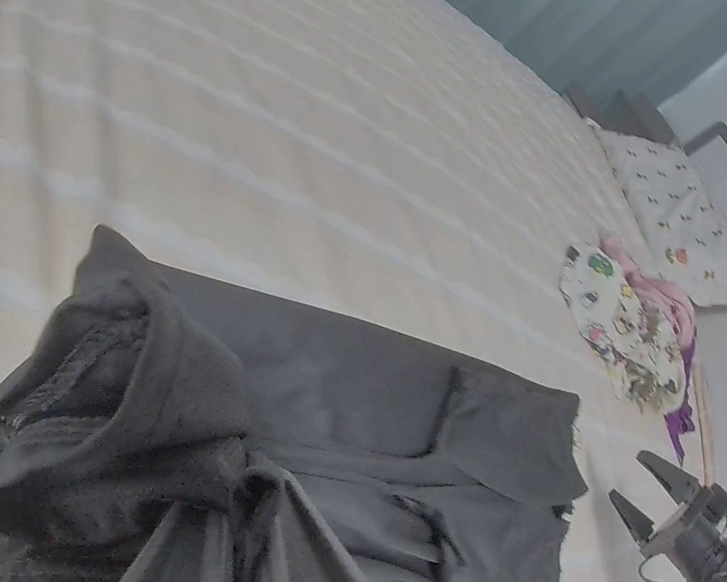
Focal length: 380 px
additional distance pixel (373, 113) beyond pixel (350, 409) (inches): 7
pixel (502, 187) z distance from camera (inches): 21
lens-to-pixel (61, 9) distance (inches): 8
